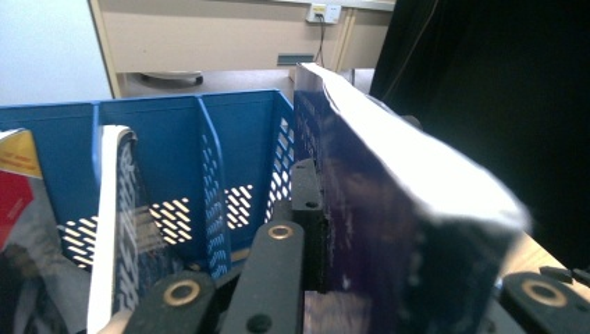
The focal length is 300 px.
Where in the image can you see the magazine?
[388, 209]

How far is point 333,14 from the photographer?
5.088 ft

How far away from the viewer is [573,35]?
1.086m

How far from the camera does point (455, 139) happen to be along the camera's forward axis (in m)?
1.602

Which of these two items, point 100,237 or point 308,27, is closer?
point 100,237

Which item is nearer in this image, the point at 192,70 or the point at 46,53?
the point at 46,53

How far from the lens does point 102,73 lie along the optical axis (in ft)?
4.254

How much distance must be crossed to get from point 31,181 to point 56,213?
0.055 meters

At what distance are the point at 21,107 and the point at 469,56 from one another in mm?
1695

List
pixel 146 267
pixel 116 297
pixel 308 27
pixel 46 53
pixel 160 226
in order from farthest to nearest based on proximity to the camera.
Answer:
pixel 308 27 → pixel 46 53 → pixel 160 226 → pixel 146 267 → pixel 116 297

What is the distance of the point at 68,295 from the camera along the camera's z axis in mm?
305

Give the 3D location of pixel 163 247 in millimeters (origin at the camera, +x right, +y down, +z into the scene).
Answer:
(-153, 93, 348)

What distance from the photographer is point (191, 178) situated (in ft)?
1.104

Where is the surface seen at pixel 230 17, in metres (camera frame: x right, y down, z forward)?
(-0.301, -0.687, 1.380)

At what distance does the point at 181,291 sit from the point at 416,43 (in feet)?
5.468

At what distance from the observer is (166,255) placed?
354mm

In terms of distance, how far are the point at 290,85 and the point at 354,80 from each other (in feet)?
1.633

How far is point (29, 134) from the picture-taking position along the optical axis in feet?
0.775
